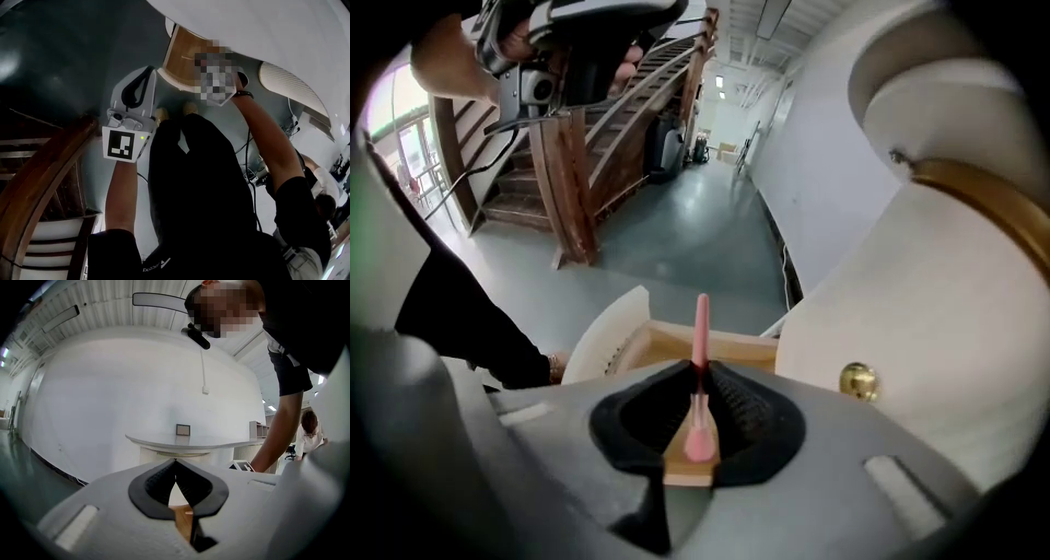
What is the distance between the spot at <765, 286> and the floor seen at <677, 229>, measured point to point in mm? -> 712 millimeters.
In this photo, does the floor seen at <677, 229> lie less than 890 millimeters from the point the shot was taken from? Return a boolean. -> False
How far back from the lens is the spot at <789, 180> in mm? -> 1323 millimeters.
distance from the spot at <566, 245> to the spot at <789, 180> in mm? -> 1809 millimeters.
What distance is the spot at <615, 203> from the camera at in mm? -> 1094 millimeters.
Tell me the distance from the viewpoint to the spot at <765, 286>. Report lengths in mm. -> 1004 millimeters.
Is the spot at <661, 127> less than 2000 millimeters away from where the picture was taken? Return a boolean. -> True
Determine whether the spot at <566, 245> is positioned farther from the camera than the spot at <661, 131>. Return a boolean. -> False
